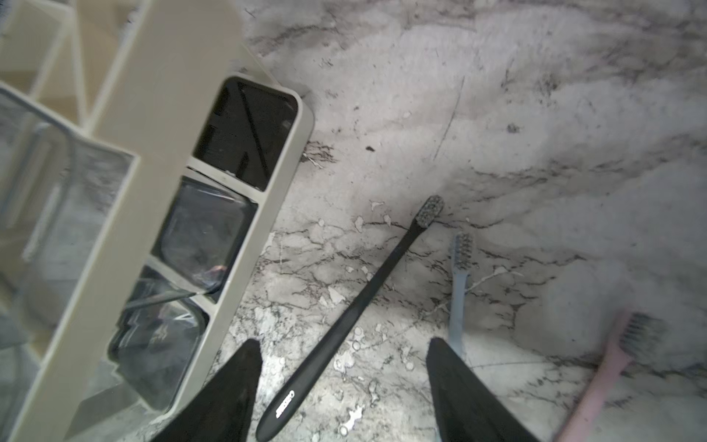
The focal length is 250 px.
[request] Depth reading at the toothbrush holder @ x=172, y=76?
[reply] 0.095 meters.
[request] Which has the lower depth value, the spot at x=559, y=62 or the spot at x=74, y=17?
[reply] The spot at x=74, y=17.
[request] Report the depth value at the black toothbrush @ x=356, y=306.
[reply] 0.160 meters.
[request] Determine whether the spot at x=489, y=166 or the spot at x=389, y=58 is closer to the camera.
[reply] The spot at x=489, y=166.
[request] How distant is the black toothbrush @ x=356, y=306 from the toothbrush holder @ x=172, y=76?
[reply] 0.144 meters.
[request] Say the depth of the spot at x=626, y=220.
[reply] 0.132 meters.
[request] Along the viewing direction, how far away is the spot at x=605, y=182?
[reply] 0.137 meters.
